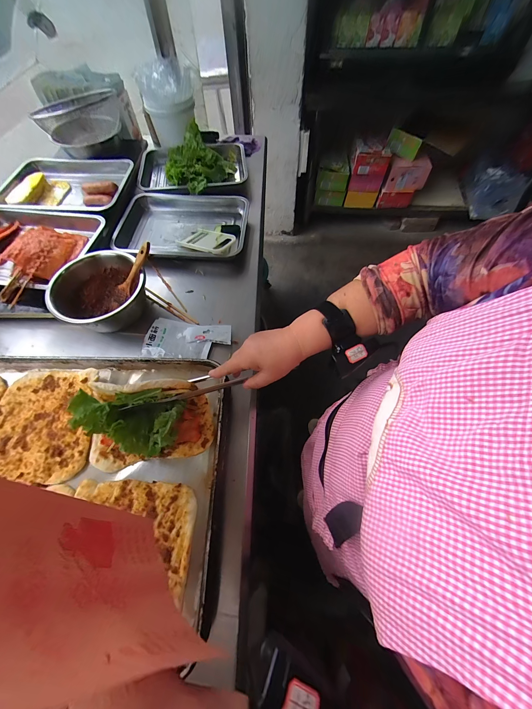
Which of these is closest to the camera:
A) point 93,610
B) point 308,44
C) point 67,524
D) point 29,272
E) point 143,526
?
point 93,610

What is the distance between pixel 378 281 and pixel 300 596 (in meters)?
1.092

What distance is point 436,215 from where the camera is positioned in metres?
1.982

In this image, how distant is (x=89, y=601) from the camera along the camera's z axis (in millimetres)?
198

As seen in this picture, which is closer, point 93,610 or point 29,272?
point 93,610

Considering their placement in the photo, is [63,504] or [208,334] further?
[208,334]

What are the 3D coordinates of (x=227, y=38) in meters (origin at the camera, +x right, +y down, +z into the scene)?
(-0.163, -1.362, 1.111)

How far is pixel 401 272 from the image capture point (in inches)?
13.00

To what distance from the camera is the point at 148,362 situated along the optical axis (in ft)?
1.599

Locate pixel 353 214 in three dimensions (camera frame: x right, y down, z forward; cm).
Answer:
(66.9, -107.5, 199.6)

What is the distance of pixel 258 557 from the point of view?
949 millimetres

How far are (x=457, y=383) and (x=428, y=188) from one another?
226.0 centimetres

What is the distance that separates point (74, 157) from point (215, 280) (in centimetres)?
65.8

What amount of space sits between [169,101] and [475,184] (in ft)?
7.174

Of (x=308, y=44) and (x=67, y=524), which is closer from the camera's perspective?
(x=67, y=524)

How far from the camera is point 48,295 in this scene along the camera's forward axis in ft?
1.713

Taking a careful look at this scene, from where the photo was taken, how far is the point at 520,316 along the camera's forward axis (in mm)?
192

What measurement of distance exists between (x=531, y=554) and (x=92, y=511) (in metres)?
0.334

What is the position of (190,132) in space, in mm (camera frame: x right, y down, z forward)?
(-237, -704, 821)

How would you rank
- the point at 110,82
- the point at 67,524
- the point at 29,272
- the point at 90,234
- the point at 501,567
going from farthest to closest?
1. the point at 110,82
2. the point at 90,234
3. the point at 29,272
4. the point at 67,524
5. the point at 501,567

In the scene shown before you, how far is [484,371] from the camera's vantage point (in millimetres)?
193

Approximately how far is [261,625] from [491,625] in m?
0.801

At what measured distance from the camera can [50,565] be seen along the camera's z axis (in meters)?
0.195
